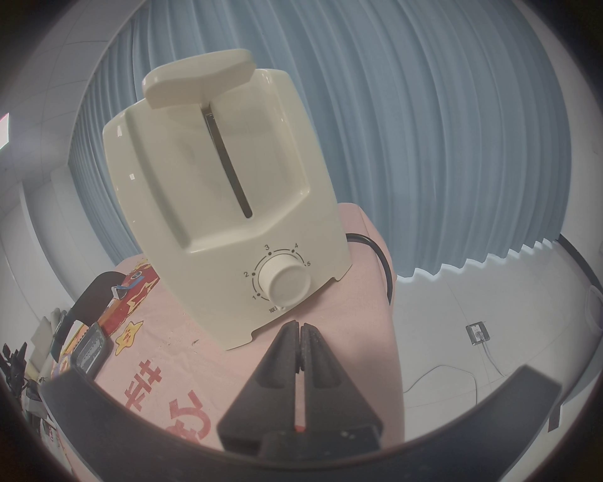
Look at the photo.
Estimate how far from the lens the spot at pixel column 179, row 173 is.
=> 2.5 inches
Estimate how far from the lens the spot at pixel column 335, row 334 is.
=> 3.8 inches
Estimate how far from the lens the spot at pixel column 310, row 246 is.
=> 4.1 inches
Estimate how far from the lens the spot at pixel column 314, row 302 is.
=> 4.8 inches
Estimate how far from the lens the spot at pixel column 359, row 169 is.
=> 27.0 inches
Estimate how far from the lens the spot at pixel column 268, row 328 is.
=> 4.4 inches
